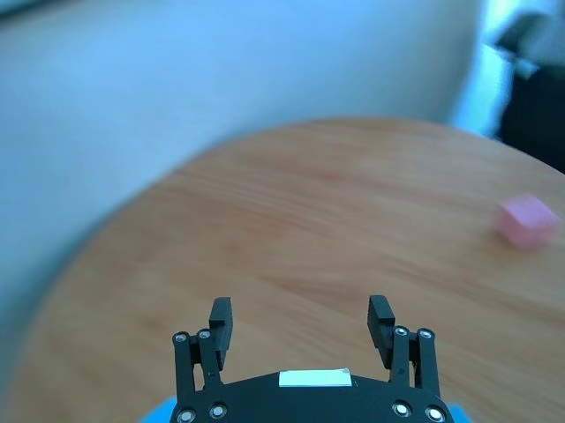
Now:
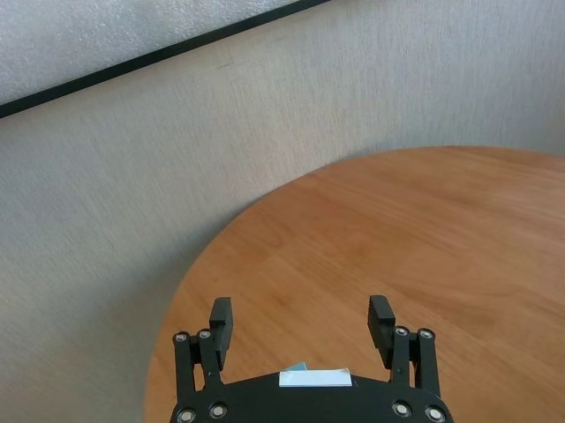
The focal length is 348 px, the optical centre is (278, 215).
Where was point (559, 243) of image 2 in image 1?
[409, 205]
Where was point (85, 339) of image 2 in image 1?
out of view
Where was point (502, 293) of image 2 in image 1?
[367, 264]
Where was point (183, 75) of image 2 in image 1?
out of view
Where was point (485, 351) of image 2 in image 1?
[356, 328]
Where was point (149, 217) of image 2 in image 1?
out of view
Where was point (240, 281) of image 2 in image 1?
[105, 309]
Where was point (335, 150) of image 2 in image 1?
[197, 139]
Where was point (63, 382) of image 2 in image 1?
out of view
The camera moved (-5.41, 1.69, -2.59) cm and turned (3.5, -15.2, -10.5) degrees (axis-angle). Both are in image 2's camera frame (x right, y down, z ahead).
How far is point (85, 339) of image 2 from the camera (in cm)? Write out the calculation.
Match in image 1: out of view, so can't triangulate
Depth by eye ≈ 55.7 cm
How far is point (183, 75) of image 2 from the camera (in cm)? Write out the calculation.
Match in image 1: out of view, so can't triangulate
Depth by eye ≈ 42.4 cm
